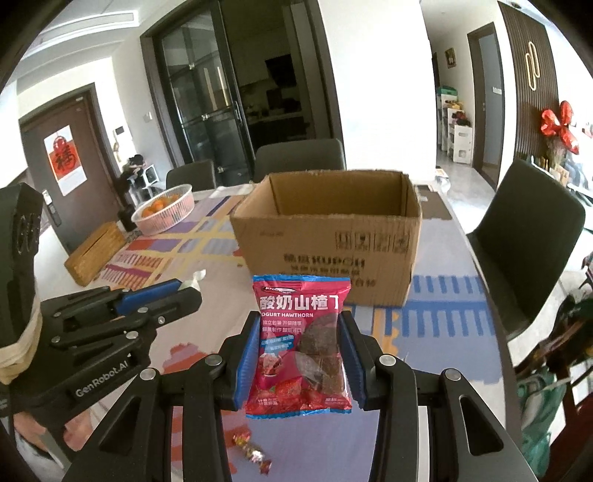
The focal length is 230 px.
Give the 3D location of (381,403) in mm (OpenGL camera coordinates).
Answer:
(27, -50, -61)

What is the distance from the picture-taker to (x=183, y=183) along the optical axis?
3.187ft

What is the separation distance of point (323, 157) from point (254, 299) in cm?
63.5

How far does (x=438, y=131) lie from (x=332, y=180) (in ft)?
13.479

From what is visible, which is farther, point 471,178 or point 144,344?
point 471,178

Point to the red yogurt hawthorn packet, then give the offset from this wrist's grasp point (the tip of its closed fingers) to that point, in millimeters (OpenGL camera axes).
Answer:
(301, 345), offset (0, -7, 23)

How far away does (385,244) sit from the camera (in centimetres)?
23.7

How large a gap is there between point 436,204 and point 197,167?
95.8 cm

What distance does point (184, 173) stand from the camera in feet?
3.129

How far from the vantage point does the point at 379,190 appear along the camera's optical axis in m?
0.340

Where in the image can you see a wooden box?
[96,252]

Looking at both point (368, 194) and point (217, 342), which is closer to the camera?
point (217, 342)

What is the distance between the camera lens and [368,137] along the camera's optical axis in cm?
122.5

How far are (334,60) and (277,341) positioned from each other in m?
1.456

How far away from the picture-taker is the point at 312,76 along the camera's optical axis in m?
1.182

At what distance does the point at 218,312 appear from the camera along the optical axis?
359 mm

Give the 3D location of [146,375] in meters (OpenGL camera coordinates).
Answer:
(-0.056, -0.043, -0.061)

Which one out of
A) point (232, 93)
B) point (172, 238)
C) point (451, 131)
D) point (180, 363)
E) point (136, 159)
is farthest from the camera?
point (451, 131)

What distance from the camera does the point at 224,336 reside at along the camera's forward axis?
0.319 m
